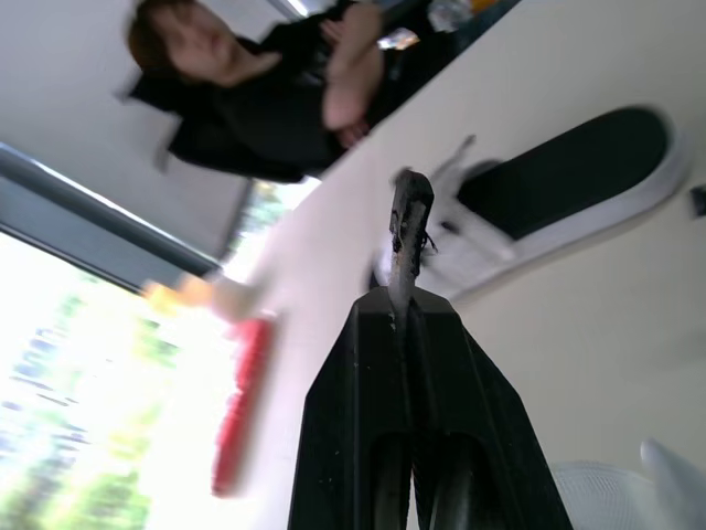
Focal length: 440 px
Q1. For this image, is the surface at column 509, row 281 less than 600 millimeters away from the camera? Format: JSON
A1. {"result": true}

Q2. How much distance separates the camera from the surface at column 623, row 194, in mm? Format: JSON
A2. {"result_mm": 218}

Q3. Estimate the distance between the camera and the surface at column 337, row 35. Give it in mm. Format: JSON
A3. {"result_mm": 946}

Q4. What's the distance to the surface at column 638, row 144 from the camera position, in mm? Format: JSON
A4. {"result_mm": 230}

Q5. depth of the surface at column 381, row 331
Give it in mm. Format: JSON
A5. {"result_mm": 73}

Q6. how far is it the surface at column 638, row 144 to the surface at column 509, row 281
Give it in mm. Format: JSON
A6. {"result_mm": 99}

